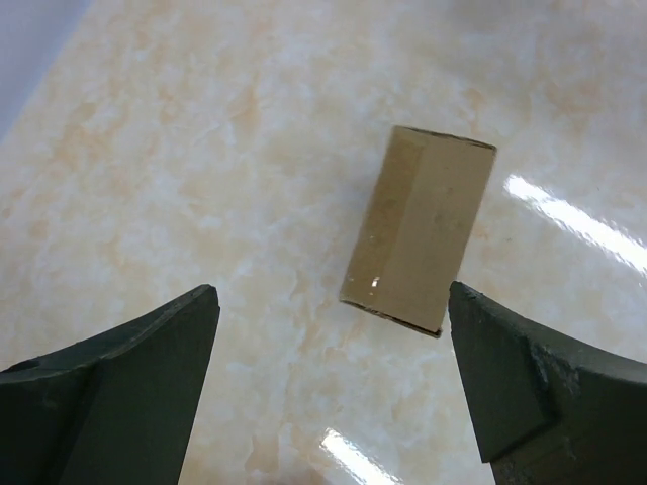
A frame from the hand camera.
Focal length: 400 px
Input: Which one's further back, the spot at pixel (x=260, y=108) or the spot at pixel (x=186, y=344)?
Output: The spot at pixel (x=260, y=108)
Input: how far away is the spot at pixel (x=251, y=322) from the camera in this shot
[centimeters]
Output: 35.4 cm
Input: Q: distance between the spot at pixel (x=176, y=182) and the spot at pixel (x=360, y=466) (centimeters)?
Output: 30.8 cm
